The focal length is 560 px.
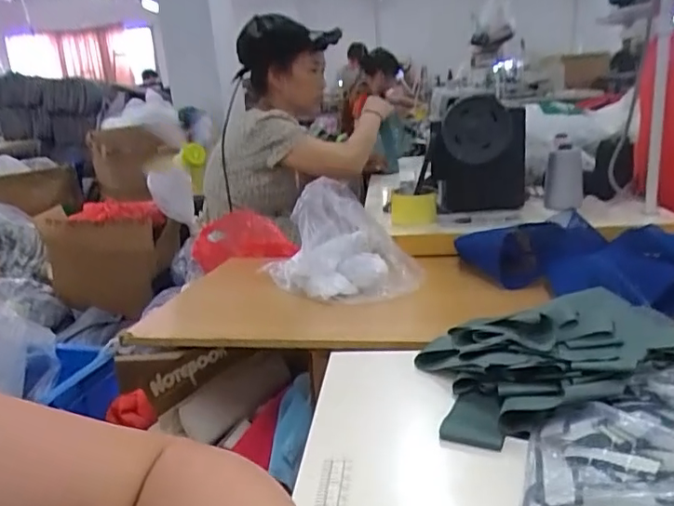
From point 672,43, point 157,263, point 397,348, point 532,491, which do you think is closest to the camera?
point 532,491

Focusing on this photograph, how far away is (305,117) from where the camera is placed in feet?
4.93

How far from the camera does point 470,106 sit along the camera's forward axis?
89.2cm

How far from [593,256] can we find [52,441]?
0.66 metres

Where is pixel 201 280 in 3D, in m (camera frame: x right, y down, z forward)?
(-0.234, 0.047, 0.974)

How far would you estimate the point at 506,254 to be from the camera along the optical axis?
0.84 metres

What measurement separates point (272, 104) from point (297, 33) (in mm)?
248

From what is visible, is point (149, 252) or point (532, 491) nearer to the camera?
point (532, 491)

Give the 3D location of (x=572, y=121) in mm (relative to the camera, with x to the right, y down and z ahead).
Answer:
(888, -496, 2125)

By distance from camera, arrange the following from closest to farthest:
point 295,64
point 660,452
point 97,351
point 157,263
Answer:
point 660,452
point 97,351
point 157,263
point 295,64

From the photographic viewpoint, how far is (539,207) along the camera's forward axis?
3.634 feet

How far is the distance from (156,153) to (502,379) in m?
1.94

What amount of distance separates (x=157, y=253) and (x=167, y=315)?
186mm

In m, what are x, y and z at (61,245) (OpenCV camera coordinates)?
(-0.545, -0.016, 1.119)

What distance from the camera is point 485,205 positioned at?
3.707 feet

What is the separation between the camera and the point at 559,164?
3.404ft

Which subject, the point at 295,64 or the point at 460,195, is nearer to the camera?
the point at 460,195

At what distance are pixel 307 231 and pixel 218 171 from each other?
2.259 feet

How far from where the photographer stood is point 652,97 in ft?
2.96

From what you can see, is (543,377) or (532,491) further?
(543,377)

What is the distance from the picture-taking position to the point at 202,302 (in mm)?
955

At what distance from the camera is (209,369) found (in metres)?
0.82

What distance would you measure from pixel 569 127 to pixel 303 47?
1.24 m
